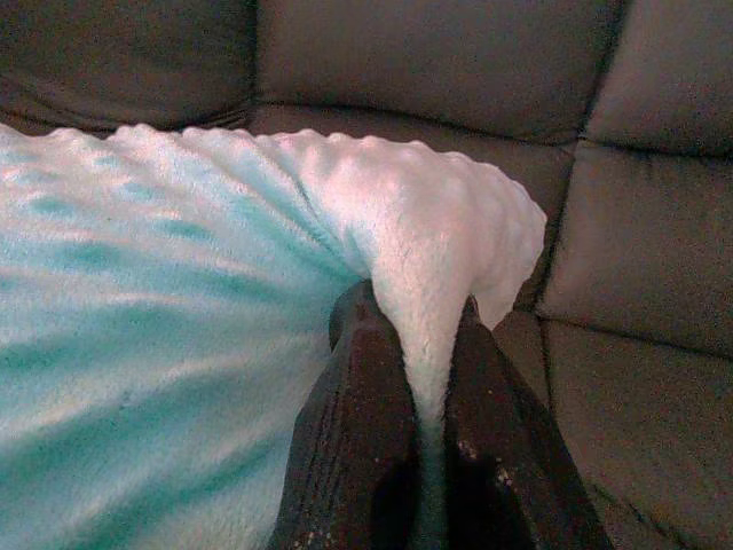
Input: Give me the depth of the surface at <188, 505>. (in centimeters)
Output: 7.4
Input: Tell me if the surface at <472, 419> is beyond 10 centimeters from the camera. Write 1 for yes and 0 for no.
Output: 0
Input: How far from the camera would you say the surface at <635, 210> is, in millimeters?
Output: 638
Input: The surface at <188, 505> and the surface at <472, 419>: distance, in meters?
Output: 0.048
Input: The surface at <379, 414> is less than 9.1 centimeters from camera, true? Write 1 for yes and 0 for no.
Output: 1
